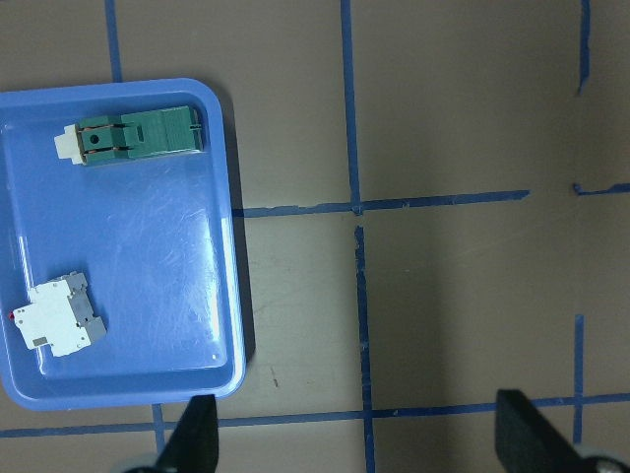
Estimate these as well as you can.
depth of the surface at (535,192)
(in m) Roughly 0.488 metres
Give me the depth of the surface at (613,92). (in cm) Roughly 47.3 centimetres
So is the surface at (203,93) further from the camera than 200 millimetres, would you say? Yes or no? Yes
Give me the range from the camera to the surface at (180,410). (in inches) Roughly 20.5 inches
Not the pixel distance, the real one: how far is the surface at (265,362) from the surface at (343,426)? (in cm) Roughly 11.7 centimetres
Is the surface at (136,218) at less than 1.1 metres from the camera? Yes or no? Yes
